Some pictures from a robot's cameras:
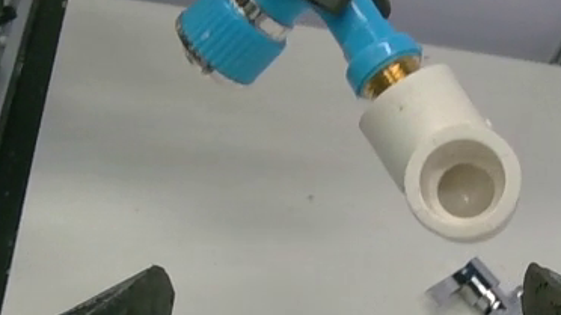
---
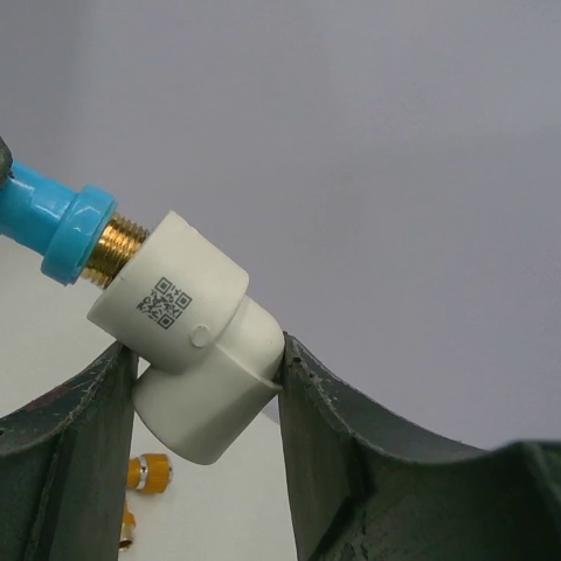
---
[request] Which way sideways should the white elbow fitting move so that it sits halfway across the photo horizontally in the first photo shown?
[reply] left
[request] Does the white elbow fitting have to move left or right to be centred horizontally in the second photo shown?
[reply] right
